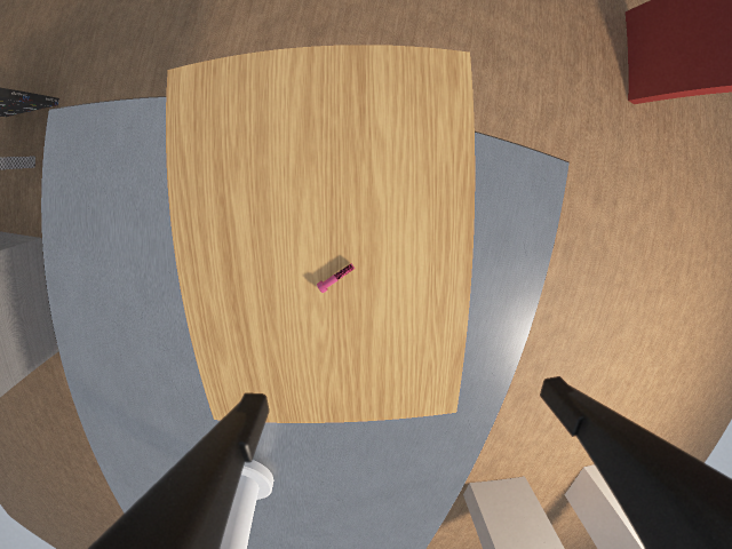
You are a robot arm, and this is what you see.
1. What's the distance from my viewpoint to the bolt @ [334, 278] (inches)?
Approximately 13.4in.
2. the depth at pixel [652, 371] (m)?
Approximately 1.288m.
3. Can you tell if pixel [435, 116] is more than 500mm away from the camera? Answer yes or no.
No.
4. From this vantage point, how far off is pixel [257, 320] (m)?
Approximately 0.359m.
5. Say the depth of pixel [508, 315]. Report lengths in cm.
Approximately 37.8cm.
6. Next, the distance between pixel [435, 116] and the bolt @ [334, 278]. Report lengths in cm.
Approximately 20.1cm.
